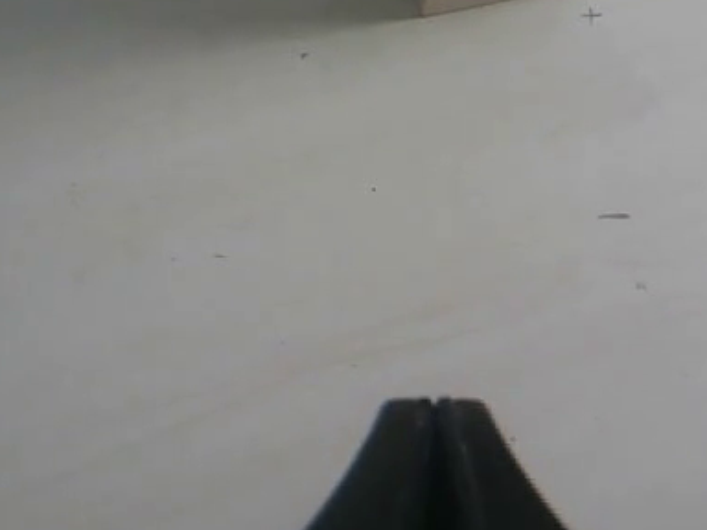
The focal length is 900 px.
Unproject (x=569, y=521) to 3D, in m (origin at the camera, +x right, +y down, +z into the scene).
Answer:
(0.077, 0.092, 0.323)

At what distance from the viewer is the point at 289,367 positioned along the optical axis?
338 mm

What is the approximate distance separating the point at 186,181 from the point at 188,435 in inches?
3.95

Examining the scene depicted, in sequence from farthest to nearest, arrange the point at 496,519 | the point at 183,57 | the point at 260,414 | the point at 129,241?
1. the point at 183,57
2. the point at 129,241
3. the point at 260,414
4. the point at 496,519

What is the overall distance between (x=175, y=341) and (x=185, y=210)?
0.174ft

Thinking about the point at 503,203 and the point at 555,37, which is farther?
the point at 555,37

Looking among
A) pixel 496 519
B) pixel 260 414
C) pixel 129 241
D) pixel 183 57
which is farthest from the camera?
pixel 183 57

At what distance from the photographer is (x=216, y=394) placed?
0.33 meters

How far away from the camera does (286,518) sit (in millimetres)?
318

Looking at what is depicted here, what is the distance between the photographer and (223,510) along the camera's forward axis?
12.51 inches

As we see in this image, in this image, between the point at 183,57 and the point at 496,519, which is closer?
the point at 496,519

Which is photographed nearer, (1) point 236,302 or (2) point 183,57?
(1) point 236,302

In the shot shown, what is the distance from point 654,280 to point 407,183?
109 mm

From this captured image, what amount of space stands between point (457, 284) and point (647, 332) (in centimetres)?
7.8

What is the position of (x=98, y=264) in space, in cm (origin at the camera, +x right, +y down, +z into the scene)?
(-9.4, -0.1, 34.8)

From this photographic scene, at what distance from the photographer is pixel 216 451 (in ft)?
1.07

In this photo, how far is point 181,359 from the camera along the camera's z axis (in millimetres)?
337

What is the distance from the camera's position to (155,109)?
1.234 ft

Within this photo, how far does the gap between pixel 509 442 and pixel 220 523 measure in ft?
0.34

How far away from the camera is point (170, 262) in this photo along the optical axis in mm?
351

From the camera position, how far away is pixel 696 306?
360 mm

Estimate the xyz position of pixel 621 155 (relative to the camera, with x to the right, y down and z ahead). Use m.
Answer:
(0.116, -0.048, 0.385)
